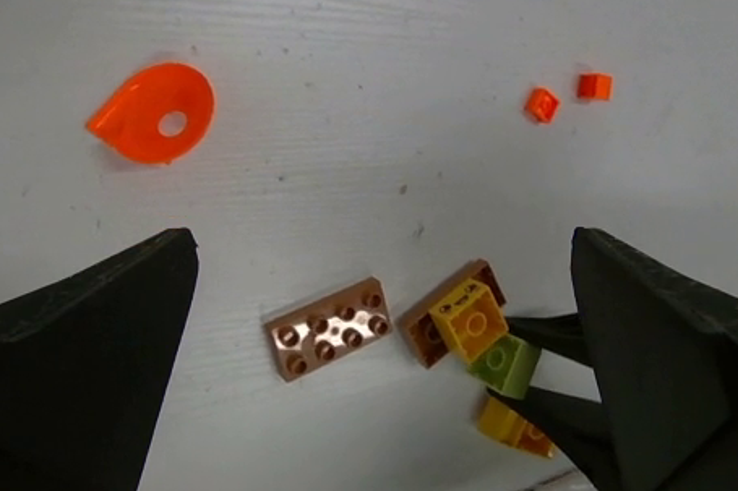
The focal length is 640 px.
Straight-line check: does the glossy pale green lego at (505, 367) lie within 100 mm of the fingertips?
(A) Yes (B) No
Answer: B
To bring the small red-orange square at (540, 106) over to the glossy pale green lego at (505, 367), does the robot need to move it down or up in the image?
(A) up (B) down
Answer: B
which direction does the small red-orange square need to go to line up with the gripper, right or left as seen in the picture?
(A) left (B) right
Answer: A
